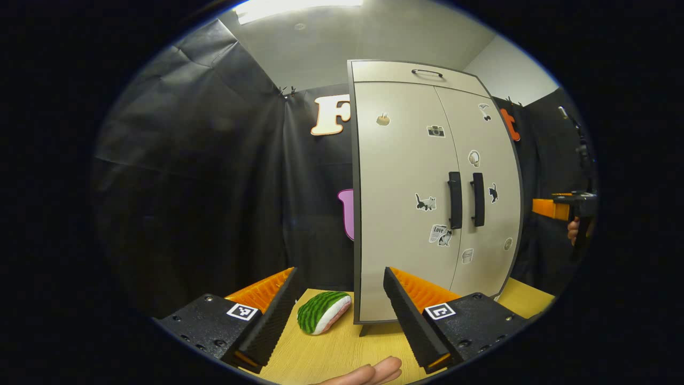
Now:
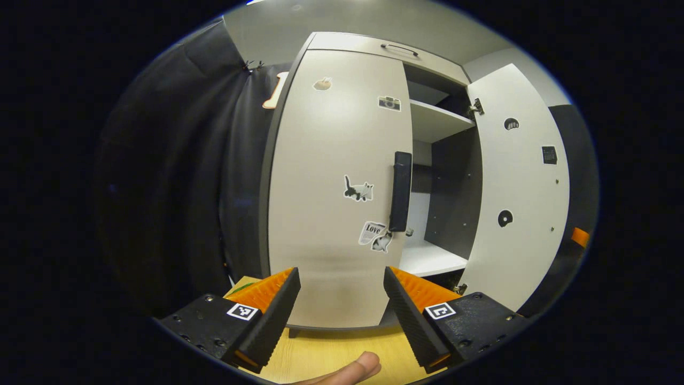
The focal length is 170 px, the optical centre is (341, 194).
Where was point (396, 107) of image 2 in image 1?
[441, 133]
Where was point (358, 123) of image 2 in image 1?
[417, 151]
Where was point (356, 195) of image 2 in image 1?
[424, 207]
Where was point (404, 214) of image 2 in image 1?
[460, 216]
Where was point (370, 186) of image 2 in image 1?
[433, 199]
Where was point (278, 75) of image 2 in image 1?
[315, 100]
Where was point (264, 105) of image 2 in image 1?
[312, 131]
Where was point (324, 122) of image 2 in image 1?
[392, 153]
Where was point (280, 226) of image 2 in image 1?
[370, 236]
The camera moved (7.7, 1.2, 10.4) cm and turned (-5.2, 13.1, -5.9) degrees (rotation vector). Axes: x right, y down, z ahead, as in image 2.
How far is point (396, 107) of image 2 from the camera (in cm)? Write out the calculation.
Match in image 1: (441, 133)
Lens distortion: too large to triangulate
Depth by eye ≈ 29.4 cm
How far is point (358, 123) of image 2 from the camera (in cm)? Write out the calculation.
Match in image 1: (417, 151)
Lens distortion: too large to triangulate
Depth by eye ≈ 28.8 cm
